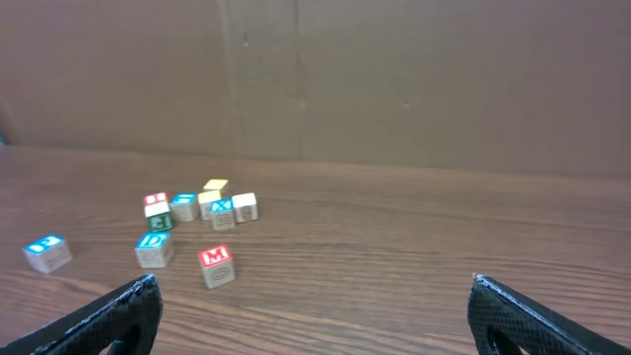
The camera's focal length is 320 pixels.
Question: how much left or right till im lined up with the cream picture cube at pixel column 46, row 251
(in millimeters) Count right as positive.
Answer: -310

Question: left/right distance from the fingertips to the cream-faced block at pixel column 154, row 247
(in millimeters) Count right as positive.
Answer: -184

Question: Given the gripper's current pointing direction, how far ahead of the fingertips is the cream-faced block at pixel column 154, row 247? (in millimeters)
Answer: 226

Question: How far must I push the gripper forward so the fingertips line up with the cream picture cube at pixel column 46, row 251? (in millimeters)
Answer: 224

